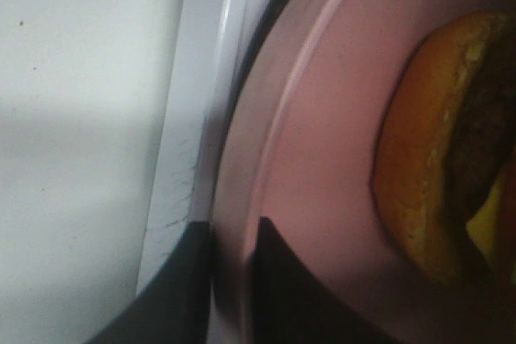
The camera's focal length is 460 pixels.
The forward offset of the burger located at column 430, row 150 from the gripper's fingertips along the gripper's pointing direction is 48 mm.
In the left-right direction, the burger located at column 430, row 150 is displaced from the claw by 74 mm right.
